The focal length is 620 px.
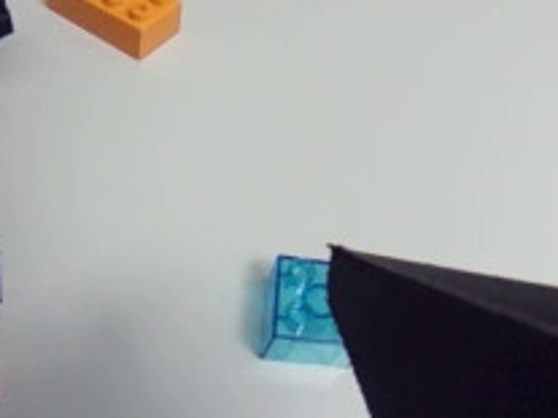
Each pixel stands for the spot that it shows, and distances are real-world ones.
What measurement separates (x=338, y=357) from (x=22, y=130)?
0.508 feet

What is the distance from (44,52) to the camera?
26.7 centimetres

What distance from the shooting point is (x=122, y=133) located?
0.817 feet

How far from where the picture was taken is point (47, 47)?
0.27m

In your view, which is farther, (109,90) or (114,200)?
(109,90)

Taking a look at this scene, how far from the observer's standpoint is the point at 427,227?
0.25 m

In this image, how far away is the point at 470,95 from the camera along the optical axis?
12.28 inches

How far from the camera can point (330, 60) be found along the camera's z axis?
0.998 feet

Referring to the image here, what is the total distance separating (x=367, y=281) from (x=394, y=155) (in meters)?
0.17

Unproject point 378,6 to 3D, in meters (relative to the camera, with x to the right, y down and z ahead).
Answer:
(0.061, -0.116, 0.344)

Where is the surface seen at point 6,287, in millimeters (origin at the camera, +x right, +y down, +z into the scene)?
(-93, 30, 198)

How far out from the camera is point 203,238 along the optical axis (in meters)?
0.23

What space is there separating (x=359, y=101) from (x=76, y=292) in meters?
0.16

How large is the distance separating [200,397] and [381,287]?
0.11 metres

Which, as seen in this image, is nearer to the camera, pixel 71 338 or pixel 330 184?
pixel 71 338

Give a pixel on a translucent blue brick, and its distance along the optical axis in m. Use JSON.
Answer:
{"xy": [297, 311], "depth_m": 0.198}

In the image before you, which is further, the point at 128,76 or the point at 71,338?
the point at 128,76

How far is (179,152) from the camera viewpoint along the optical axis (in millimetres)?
250
